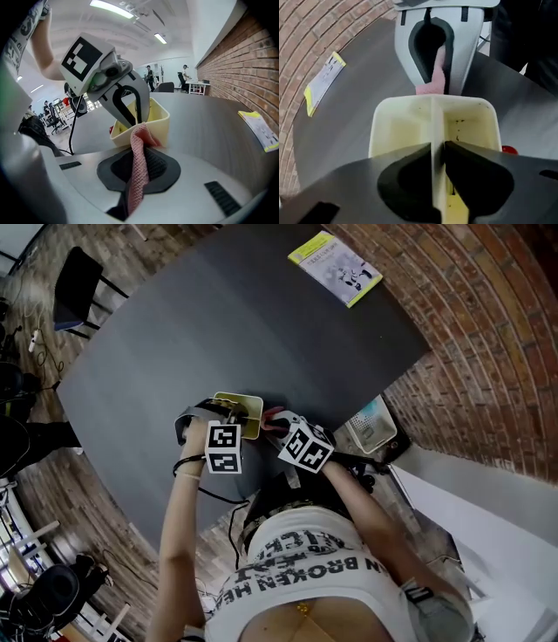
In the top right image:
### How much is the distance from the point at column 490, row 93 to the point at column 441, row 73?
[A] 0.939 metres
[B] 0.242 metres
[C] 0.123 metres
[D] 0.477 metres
[C]

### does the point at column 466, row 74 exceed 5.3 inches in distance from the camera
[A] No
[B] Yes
[A]

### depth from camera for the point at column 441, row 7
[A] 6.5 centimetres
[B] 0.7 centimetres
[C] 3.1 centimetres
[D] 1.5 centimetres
[A]

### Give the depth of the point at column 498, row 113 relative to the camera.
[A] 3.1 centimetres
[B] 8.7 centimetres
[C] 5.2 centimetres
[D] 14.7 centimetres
[D]

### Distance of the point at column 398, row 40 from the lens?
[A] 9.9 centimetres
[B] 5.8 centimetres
[A]

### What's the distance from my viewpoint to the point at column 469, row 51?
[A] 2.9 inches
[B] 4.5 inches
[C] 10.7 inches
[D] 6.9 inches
[A]

